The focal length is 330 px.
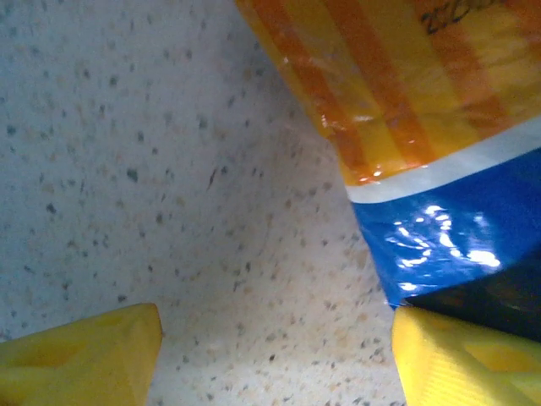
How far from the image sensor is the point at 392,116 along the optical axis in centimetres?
7.8

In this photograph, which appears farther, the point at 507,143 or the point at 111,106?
the point at 111,106

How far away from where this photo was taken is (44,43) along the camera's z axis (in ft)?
0.319

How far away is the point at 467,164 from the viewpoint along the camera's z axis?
7.0 cm

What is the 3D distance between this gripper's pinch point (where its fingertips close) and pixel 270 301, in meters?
0.014

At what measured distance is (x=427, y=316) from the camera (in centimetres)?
8.0

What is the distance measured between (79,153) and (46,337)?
55 mm

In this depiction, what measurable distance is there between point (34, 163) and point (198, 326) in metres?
0.072

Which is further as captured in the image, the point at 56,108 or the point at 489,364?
the point at 56,108

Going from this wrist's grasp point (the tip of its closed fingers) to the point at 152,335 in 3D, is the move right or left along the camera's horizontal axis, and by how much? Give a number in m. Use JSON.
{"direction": "left", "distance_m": 0.033}

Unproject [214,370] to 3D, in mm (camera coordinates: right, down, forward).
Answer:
(-19, 55, 108)

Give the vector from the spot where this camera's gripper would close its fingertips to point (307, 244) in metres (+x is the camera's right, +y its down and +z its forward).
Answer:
(0.011, -0.021, 0.012)

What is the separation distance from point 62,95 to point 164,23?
3.8 centimetres

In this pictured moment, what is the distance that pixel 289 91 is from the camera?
101mm

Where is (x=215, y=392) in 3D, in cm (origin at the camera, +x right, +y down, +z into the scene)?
(-1.8, 6.3, 10.9)

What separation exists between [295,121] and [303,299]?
57mm

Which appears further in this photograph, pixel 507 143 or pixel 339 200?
pixel 339 200

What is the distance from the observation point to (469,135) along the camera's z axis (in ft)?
0.232

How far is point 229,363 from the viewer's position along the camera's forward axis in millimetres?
108

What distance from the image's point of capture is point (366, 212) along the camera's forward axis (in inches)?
3.27

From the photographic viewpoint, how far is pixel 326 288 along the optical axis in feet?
0.351

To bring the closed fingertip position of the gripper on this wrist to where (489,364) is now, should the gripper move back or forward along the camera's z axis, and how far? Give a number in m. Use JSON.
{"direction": "back", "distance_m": 0.024}

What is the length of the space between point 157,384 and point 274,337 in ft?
0.137

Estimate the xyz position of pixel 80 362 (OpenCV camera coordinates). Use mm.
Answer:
(-36, 30, 62)
